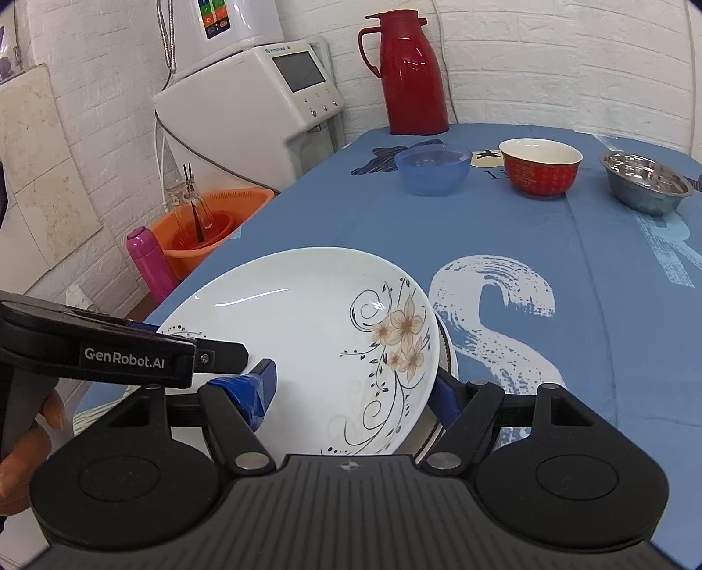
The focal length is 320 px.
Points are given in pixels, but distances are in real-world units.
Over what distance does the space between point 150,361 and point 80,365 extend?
0.03 metres

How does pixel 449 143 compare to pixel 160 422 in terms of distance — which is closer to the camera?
pixel 160 422

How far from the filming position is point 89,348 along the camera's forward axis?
0.272 feet

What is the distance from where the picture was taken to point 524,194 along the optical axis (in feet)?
1.17

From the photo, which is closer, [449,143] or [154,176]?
[449,143]

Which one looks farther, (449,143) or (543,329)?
(449,143)

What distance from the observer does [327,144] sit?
83.9 cm

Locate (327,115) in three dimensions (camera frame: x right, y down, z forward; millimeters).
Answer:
(-55, -398, 690)

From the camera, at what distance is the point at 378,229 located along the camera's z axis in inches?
13.89

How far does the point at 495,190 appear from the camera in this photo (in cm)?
37.5

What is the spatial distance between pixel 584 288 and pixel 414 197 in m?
0.24

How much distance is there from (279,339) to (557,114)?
78.7 centimetres

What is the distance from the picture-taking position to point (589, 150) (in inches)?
18.15

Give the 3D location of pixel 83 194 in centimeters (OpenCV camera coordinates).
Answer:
(-70.8, -24.4, 62.6)

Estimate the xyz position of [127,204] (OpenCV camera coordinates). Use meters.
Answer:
(-0.647, -0.234, 0.767)

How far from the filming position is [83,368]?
0.265 feet

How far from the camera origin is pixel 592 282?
0.22 m

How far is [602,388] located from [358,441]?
0.509ft

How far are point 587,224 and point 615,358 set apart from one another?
0.18 m

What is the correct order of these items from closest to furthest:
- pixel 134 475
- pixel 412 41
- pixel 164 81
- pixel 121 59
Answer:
pixel 134 475, pixel 412 41, pixel 121 59, pixel 164 81

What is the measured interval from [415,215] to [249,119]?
50.8cm

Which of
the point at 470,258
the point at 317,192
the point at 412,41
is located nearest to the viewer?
the point at 470,258

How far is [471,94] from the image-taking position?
0.65 m
